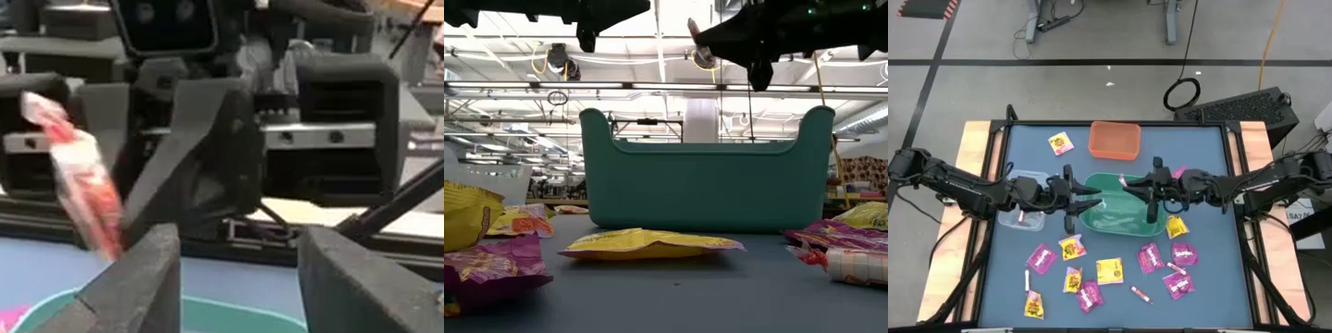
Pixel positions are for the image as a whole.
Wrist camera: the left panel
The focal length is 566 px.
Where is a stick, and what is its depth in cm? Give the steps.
Location: (74, 184)
Opposite edges: (57, 182), (102, 163)
Apparent size = sqrt((102 - 57)^2 + (182 - 163)^2) = 49 px
Real size: about 1.4 cm
Depth = focal length * real size / apparent size = 566 * 1.4 / 49 = 16.2 cm
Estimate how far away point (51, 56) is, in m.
1.021
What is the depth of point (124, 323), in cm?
6.8
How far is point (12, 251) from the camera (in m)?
0.624
